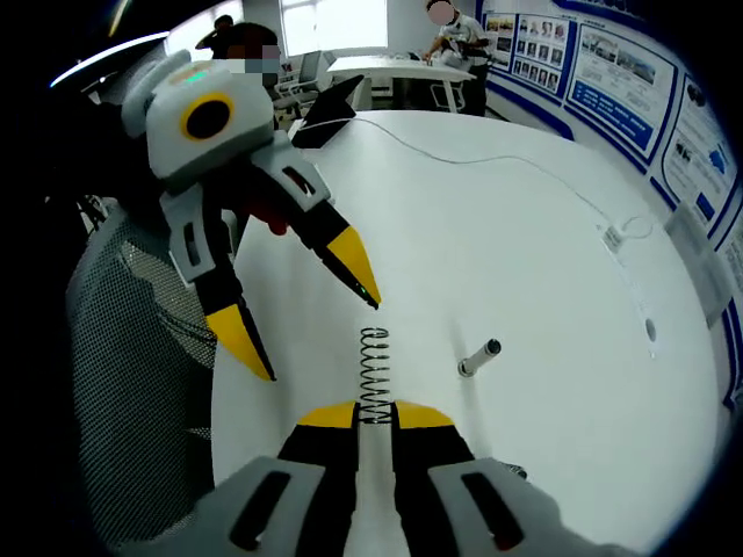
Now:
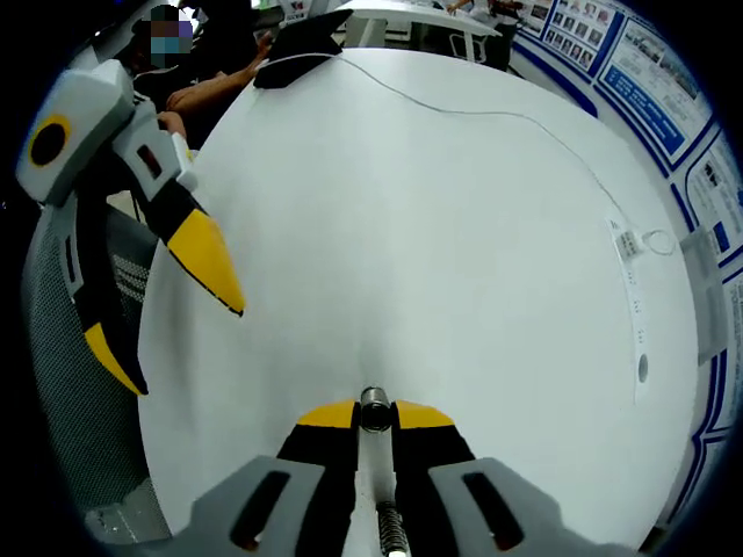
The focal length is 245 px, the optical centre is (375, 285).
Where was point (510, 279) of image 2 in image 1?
[529, 275]
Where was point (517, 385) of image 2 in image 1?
[553, 347]
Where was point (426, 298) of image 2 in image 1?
[477, 293]
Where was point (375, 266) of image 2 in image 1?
[437, 275]
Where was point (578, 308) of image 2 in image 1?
[583, 289]
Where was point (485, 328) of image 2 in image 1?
[521, 309]
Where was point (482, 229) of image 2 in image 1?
[502, 244]
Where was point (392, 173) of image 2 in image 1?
[432, 212]
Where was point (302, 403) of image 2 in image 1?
[401, 382]
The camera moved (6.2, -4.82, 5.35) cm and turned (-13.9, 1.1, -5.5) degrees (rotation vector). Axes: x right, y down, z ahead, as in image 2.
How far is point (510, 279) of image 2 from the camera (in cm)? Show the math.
In image 1: (529, 275)
Lens distortion: too large to triangulate
Estimated depth ≈ 18.6 cm
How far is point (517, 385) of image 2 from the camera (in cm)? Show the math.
In image 1: (553, 347)
Lens distortion: too large to triangulate
Estimated depth ≈ 15.8 cm
